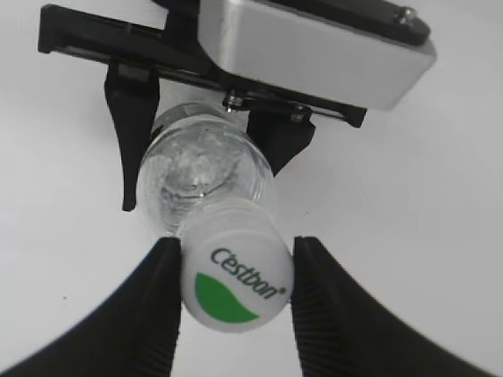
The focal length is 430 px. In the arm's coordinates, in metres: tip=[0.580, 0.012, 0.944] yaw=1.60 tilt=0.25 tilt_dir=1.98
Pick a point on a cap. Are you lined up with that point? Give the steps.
Cap: pixel (235, 282)
Where the gripper would land: (238, 270)
Offset right in the image ≈ -0.002 m
Offset up in the image ≈ -0.001 m
Image right, in the arm's axes = (cos(yaw), sin(yaw)) = (cos(1.60), sin(1.60)) = (-0.029, 1.000)
Image up, in the arm's axes = (-sin(yaw), cos(yaw)) = (-1.000, -0.029)
Move = offset right × image right + offset up × image up = -0.002 × (-0.029, 1.000) + (-0.001) × (-1.000, -0.029) = (0.001, -0.002) m
Goal = tip + move = (0.580, 0.012) + (0.001, -0.002) = (0.581, 0.010) m
Length of the move = √(0.001² + (-0.002)²) = 0.002 m
Lined up (within 0.02 m)? 0.002 < 0.02, so yes
